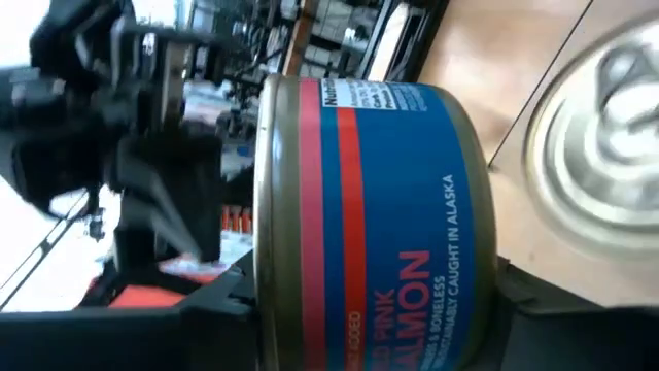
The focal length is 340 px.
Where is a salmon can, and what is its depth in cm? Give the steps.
Position in the image: (376, 284)
Opposite edges: (253, 223), (493, 223)
Span in the image = 493 − 253 = 240 px
Real span ≈ 4.8 cm
Distance = focal length × real span ÷ span in the image = 340 × 4.8 ÷ 240 = 6.8 cm
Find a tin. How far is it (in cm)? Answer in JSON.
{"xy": [591, 145], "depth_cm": 21.5}
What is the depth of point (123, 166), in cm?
19.5
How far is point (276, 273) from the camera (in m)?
0.062
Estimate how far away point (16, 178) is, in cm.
18.6
